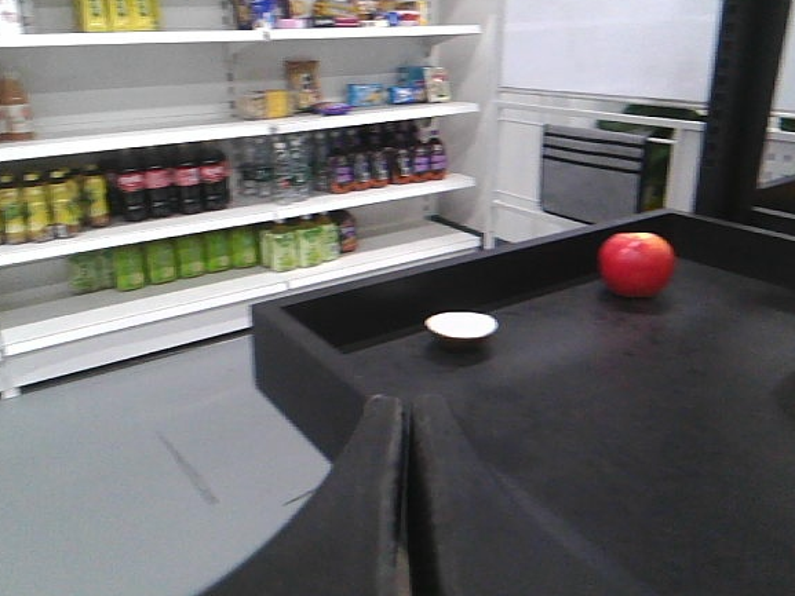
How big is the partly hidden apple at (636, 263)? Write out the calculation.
True size ≈ 8.5 cm
Edges: (636, 233), (636, 296)
Size in the image = 296 - 233 = 63 px
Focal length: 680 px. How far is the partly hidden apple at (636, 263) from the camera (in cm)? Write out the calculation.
Distance from the camera = focal length · true size / size in the image = 680 · 8.5 / 63 = 91.7 cm
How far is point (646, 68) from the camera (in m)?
1.942
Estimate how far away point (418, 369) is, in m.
0.745
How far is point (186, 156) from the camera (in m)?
2.480
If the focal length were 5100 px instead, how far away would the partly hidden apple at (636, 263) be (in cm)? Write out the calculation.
Distance from the camera = focal length · true size / size in the image = 5100 · 8.5 / 63 = 688.1 cm
